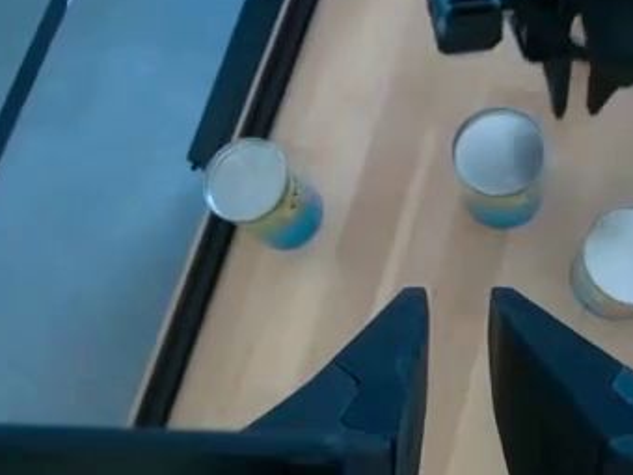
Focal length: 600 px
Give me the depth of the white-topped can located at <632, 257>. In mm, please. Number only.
399
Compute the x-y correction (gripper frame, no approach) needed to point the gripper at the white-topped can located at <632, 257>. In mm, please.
143 right / 111 down
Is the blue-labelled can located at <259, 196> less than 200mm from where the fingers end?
no
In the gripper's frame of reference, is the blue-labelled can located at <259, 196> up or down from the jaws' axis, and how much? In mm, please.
91 down
